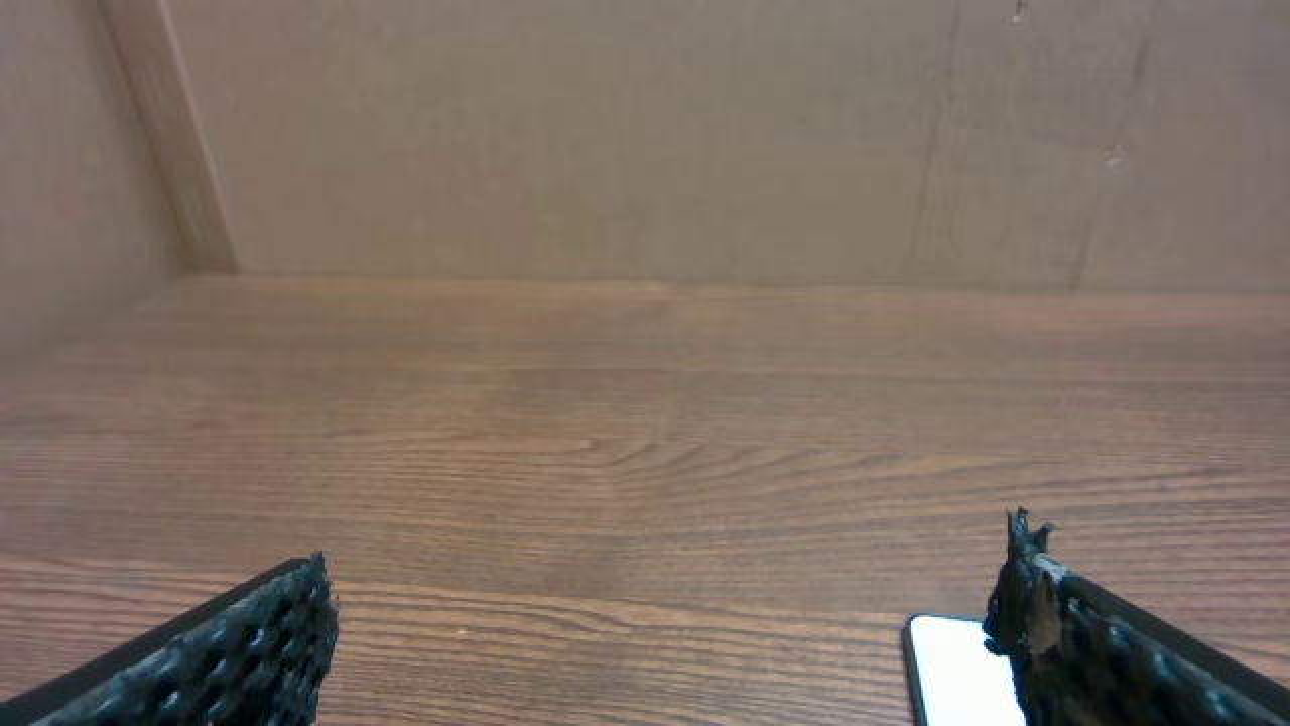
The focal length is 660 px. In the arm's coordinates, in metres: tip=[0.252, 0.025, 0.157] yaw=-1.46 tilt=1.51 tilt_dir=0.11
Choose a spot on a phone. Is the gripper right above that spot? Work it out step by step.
Phone: at (960, 676)
Going straight down, the gripper lands: below the picture
Gap right in the picture ~ 0.127 m
Gap up in the picture ~ 0.101 m
Picture right, in the arm's axes = (cos(yaw), sin(yaw)) = (cos(-1.46), sin(-1.46)) = (0.111, -0.994)
Picture up, in the arm's axes = (-sin(yaw), cos(yaw)) = (0.994, 0.111)
Move = gap right * picture right + gap up * picture up = 0.127 * (0.111, -0.994) + 0.101 * (0.994, 0.111) = (0.114, -0.115) m
Target = tip + move = (0.252, 0.025) + (0.114, -0.115) = (0.366, -0.090) m
Length of the move = sqrt(0.114**2 + (-0.115)**2) = 0.162 m
Lined up (within 0.02 m)? 0.162 >= 0.02, so no
